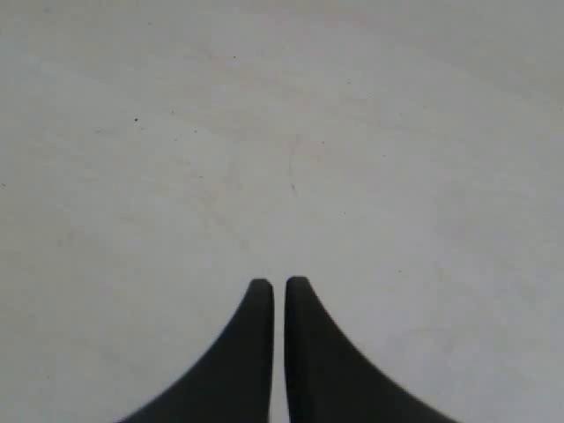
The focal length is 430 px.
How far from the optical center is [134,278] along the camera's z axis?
0.24 m

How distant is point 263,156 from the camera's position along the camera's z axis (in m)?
0.25

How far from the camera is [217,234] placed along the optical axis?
0.24m

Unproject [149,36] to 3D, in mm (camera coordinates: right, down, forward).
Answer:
(-79, -93, 264)

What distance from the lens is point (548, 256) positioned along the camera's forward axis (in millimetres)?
241

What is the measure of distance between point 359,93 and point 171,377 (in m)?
0.19

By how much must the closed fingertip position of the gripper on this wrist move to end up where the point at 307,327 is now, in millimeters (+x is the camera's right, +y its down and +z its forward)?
(6, -4, -31)

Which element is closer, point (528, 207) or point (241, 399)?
point (241, 399)

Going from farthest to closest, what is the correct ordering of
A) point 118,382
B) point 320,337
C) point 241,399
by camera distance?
1. point 118,382
2. point 320,337
3. point 241,399

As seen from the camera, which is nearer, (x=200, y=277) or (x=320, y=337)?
(x=320, y=337)

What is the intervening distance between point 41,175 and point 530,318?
280 millimetres

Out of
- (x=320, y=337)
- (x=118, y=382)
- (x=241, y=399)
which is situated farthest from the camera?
(x=118, y=382)

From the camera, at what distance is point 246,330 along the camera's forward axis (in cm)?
8.7

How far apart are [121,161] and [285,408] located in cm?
16.2

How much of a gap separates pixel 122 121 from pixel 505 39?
233 mm

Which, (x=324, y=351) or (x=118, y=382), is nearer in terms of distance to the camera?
(x=324, y=351)

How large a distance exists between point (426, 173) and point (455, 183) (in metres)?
0.02

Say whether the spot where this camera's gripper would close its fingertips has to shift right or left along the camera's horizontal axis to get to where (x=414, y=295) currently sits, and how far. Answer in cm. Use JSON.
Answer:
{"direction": "right", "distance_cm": 7.3}

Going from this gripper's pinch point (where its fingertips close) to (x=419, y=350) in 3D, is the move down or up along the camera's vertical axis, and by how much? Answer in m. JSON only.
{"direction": "down", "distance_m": 0.052}

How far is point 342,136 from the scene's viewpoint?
0.25 meters

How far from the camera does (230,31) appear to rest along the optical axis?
265mm

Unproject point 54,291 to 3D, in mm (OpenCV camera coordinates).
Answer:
(-122, 54, 236)

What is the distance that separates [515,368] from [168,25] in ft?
0.90

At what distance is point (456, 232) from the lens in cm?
24.3

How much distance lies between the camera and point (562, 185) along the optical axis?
0.814 feet

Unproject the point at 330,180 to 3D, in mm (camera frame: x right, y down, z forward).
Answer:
(29, -6, 249)

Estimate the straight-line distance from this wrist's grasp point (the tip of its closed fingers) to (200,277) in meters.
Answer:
0.13
